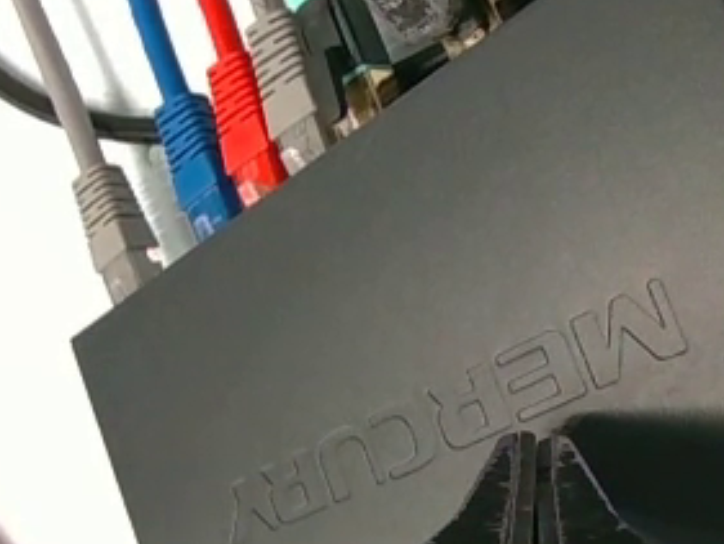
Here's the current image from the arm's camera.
Operator: I need the actual distance from the Mercury switch seen at (560, 284) to the spot at (83, 418), not the on-screen one. Measure in centimeters.
Robot: 16.6
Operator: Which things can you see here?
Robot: A network device, several plugged-in cables, and gripper jaws
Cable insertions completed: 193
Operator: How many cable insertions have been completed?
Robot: 193 insertions
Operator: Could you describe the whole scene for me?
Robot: A dark grey box with MERCURY embossed on its top fills most of the view, with the lettering appearing upside down. Grey, blue and red network cables are plugged in along its upper-left edge, against a bright white background. The dark tips of a gripper poke in from the bottom.
Operator: the depth at the spot at (29, 145)? Measure in centimeters.
Robot: 28.6
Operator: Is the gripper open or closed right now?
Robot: The gripper looks closed, with its two tips nearly touching.
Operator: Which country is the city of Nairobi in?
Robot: Kenya
